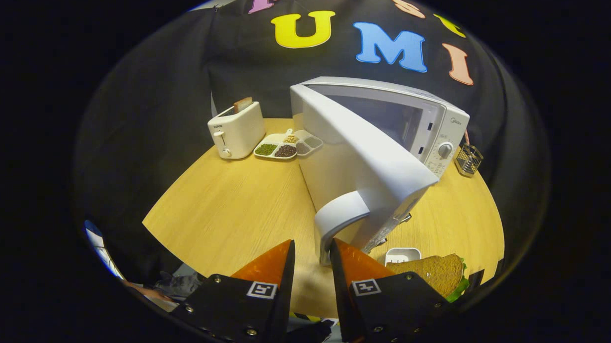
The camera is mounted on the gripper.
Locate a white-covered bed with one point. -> I don't see a white-covered bed.
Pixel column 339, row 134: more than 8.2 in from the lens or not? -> No.
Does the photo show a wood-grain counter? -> Yes.
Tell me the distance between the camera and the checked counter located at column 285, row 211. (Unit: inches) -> I can't tell, because I don't see any checked counter.
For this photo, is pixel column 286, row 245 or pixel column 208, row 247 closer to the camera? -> pixel column 286, row 245
